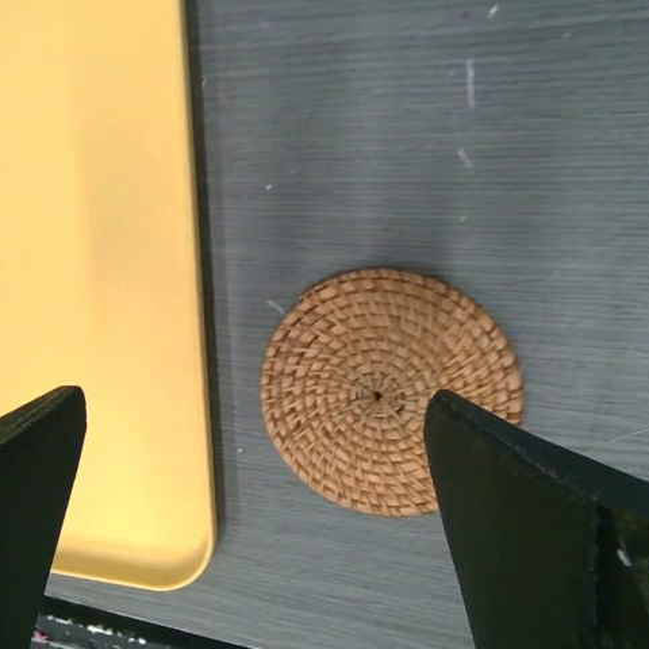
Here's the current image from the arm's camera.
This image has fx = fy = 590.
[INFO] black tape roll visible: no
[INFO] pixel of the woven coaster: (390, 390)
